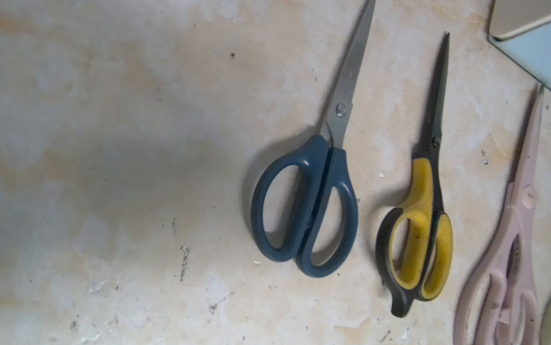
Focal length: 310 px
[request] From the camera, how far is the spot at x=219, y=78?
[reply] 16.1 cm
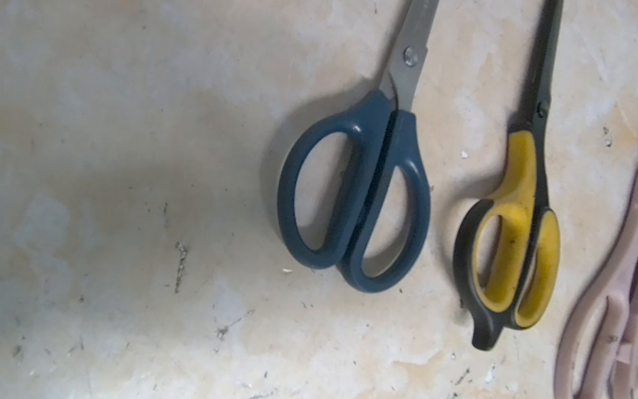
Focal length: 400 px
[request] From the camera, how far is the spot at x=68, y=386?
[reply] 11.6 cm
